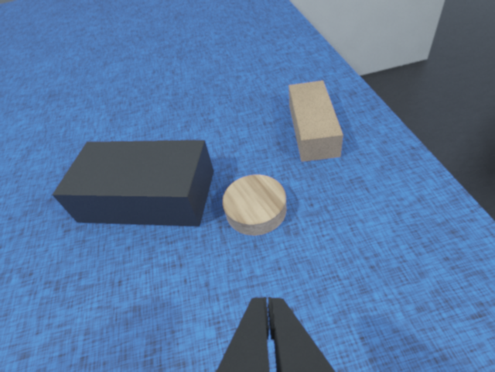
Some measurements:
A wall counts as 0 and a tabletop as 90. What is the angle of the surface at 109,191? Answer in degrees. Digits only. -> 88
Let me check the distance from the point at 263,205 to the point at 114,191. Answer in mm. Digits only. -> 134
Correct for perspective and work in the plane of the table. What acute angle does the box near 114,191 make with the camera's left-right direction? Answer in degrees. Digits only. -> 7
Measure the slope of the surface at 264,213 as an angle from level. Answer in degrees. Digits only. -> 0
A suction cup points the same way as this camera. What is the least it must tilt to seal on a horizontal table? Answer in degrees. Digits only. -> 42
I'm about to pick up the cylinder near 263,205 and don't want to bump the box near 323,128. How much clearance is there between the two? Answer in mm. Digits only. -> 49
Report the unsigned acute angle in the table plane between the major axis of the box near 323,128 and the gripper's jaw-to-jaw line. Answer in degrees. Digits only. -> 87
